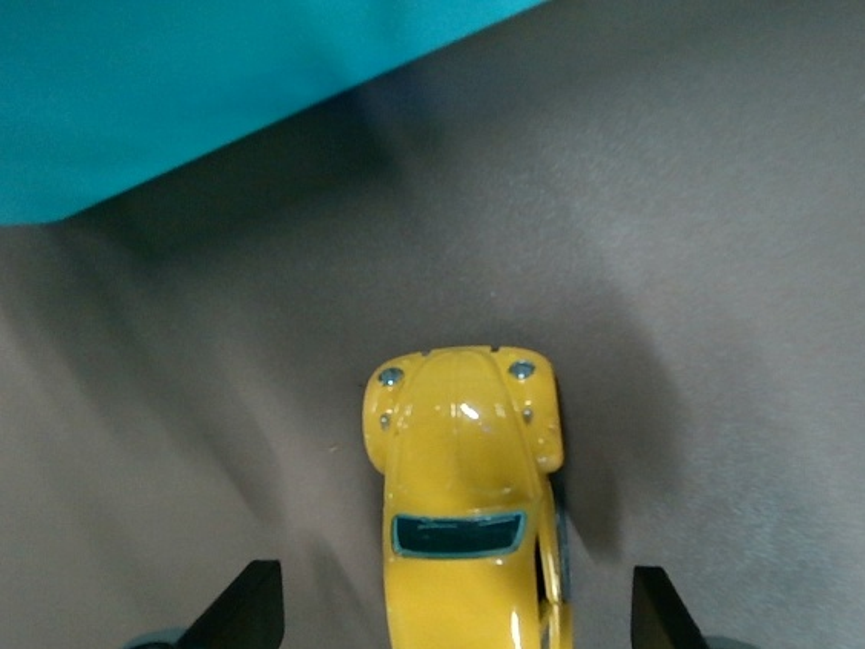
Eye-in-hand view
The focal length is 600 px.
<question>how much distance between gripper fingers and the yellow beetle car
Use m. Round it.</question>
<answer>0.06 meters</answer>
